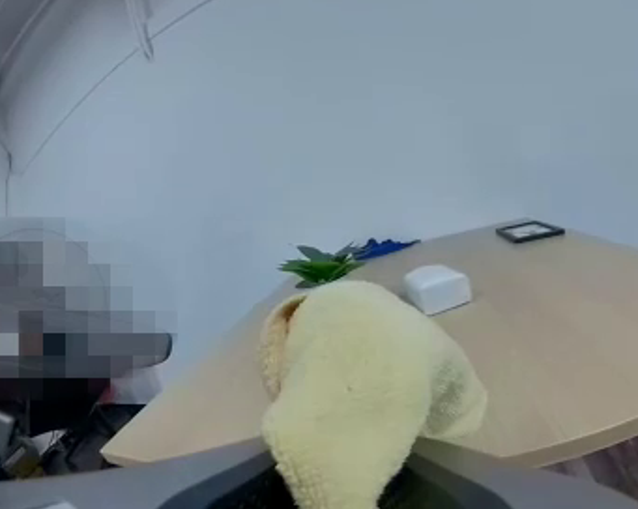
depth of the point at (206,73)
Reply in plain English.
The point at (206,73) lies at roughly 1197 millimeters from the camera.
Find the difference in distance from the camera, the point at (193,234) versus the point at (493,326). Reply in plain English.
The extra depth of the point at (193,234) over the point at (493,326) is 976 millimeters.
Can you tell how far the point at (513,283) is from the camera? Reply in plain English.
In this image, the depth of the point at (513,283) is roughly 468 millimeters.
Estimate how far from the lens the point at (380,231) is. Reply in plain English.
The camera sees the point at (380,231) at a depth of 1174 millimeters.
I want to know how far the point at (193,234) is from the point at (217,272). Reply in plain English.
As the crow flies, the point at (193,234) to the point at (217,272) is 216 millimeters.
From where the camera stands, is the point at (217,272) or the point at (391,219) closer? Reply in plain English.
Of the point at (217,272) and the point at (391,219), nearest the camera position is the point at (391,219).
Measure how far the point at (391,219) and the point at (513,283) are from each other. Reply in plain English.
The estimated distance from the point at (513,283) to the point at (391,219) is 718 millimeters.
